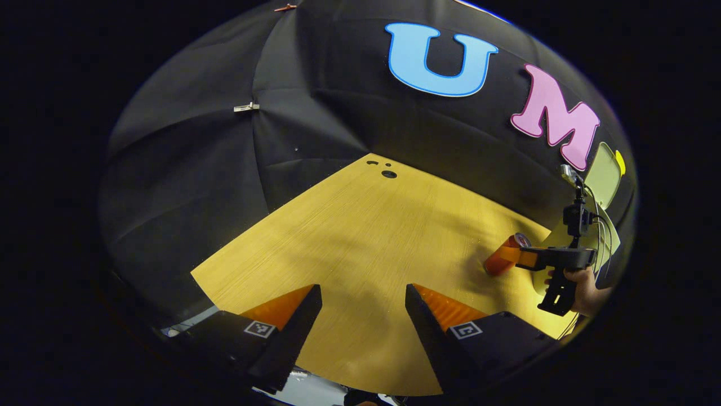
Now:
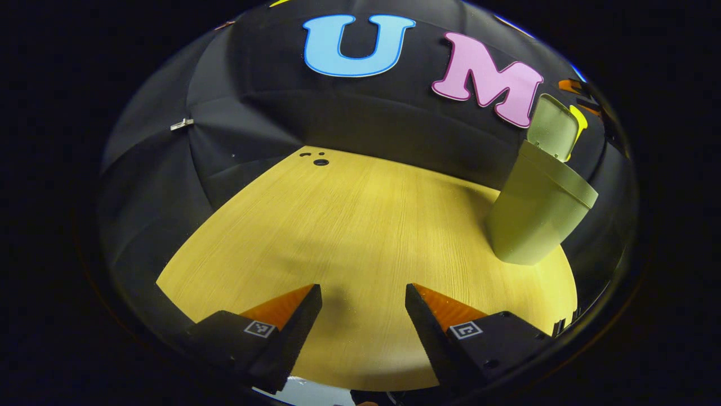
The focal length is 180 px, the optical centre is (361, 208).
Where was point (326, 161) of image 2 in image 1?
[394, 174]
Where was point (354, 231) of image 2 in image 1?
[423, 252]
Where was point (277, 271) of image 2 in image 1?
[347, 284]
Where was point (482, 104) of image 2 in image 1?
[551, 143]
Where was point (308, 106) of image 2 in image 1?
[386, 114]
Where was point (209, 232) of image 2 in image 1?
[269, 229]
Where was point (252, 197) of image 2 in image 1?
[320, 199]
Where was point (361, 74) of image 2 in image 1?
[446, 93]
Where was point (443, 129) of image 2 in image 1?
[510, 161]
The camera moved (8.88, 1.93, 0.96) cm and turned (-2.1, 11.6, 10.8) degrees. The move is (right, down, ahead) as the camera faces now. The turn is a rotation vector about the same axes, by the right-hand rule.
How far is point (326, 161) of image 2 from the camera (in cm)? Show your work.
In image 1: (394, 174)
Lens distortion: too large to triangulate
Depth: about 63.3 cm
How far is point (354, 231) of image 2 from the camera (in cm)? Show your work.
In image 1: (423, 252)
Lens distortion: too large to triangulate
Depth: about 37.0 cm
